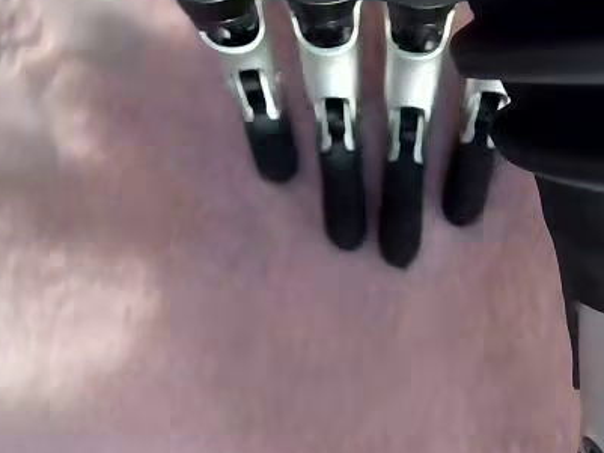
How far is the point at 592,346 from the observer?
6.7 cm

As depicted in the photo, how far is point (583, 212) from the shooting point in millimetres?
57

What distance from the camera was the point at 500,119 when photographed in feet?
0.22

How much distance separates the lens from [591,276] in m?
0.06

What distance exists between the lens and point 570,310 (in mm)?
72

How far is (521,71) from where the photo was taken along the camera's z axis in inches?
2.09

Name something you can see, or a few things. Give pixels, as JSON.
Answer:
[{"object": "pink cloth", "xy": [107, 354]}]

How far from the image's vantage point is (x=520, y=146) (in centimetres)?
6.0
